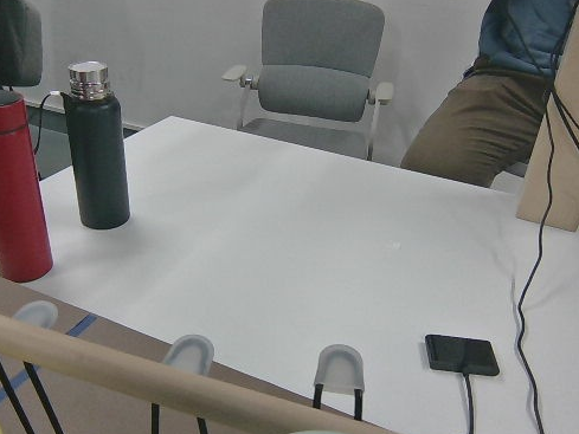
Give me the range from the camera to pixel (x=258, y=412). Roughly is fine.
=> 187 millimeters.
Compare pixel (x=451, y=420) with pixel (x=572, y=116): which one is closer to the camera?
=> Pixel (x=451, y=420).
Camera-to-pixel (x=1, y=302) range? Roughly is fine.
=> 488 millimeters.
